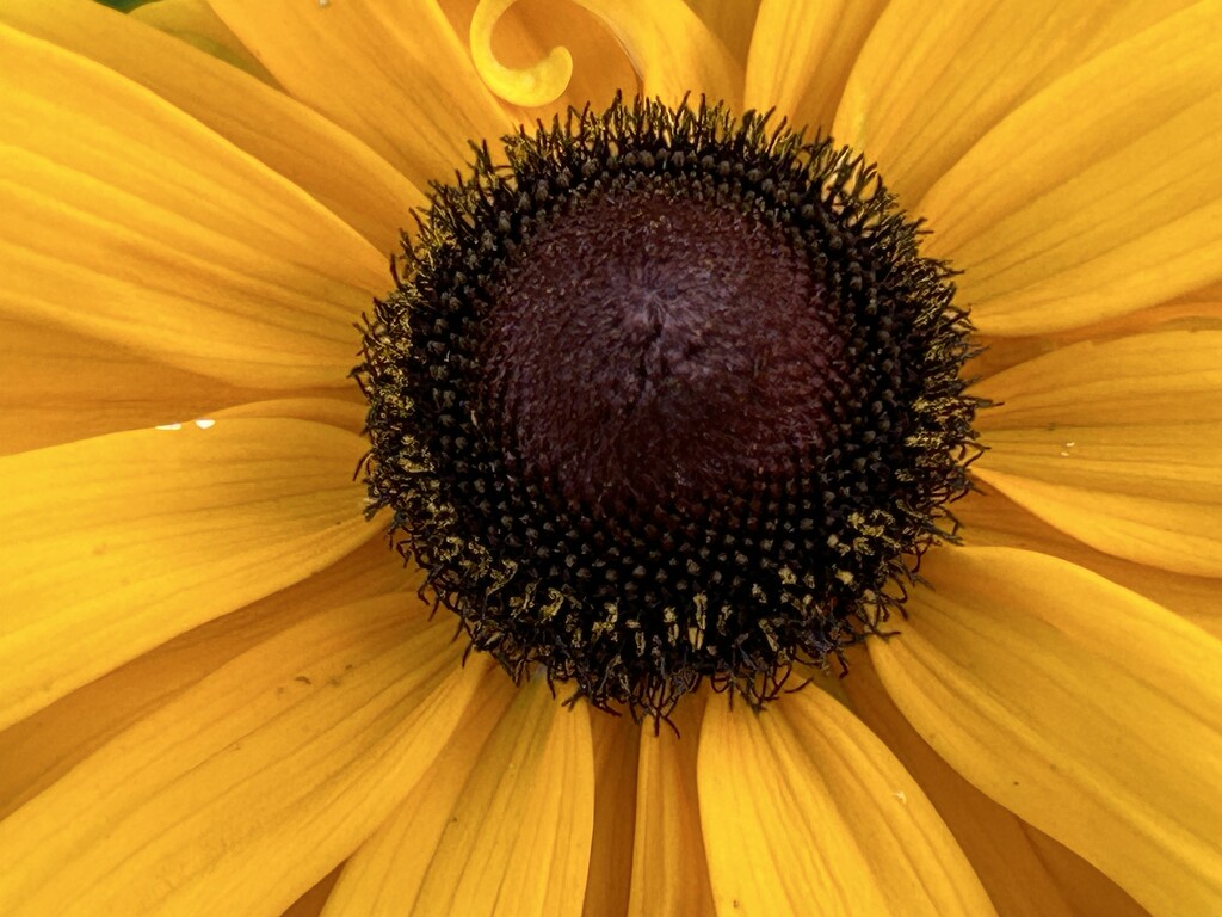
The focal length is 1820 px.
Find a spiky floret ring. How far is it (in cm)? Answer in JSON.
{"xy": [665, 402], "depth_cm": 5.6}
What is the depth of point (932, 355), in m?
0.062
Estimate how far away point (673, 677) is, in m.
0.060
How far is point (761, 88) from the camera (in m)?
0.065
